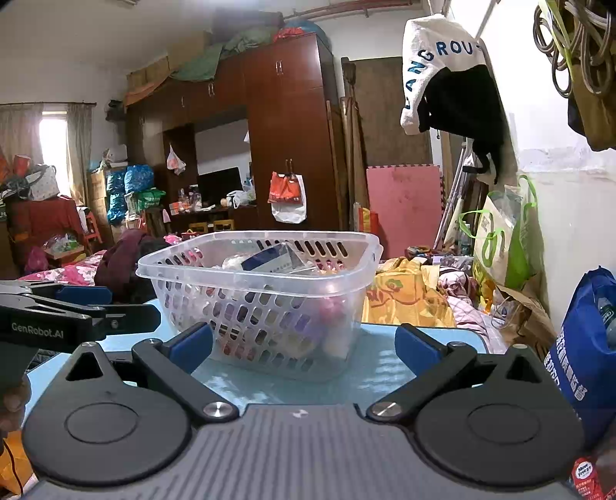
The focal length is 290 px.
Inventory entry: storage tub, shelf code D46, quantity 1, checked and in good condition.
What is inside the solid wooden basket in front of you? It's clear plastic with holes, not solid wood; it holds assorted items.
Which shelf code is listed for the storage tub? D46
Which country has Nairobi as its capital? Kenya
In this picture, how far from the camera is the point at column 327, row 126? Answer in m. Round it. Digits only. 2.2
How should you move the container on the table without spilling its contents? Grip the rim firmly and keep it level.
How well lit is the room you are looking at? The room is fairly well lit, with a very bright, washed-out window at the left.
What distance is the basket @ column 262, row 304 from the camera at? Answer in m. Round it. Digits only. 0.3
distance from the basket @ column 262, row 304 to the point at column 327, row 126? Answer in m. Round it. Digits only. 2.3
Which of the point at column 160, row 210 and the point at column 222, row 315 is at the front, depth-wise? point at column 222, row 315
